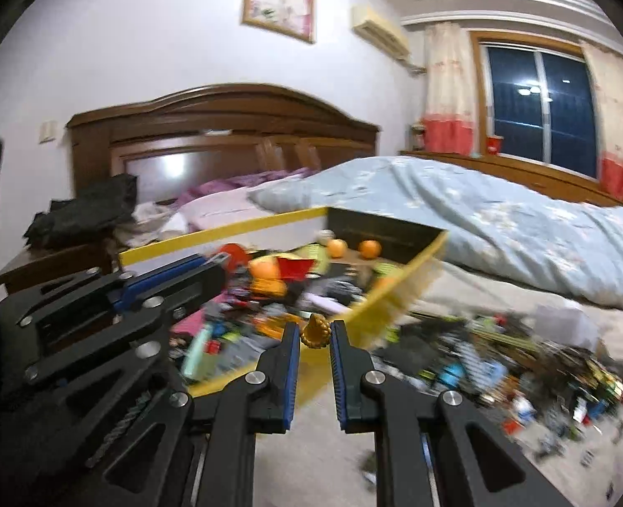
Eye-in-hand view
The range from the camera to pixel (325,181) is 37 inches.
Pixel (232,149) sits 43 inches from the camera.
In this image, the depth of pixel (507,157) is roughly 76 inches.
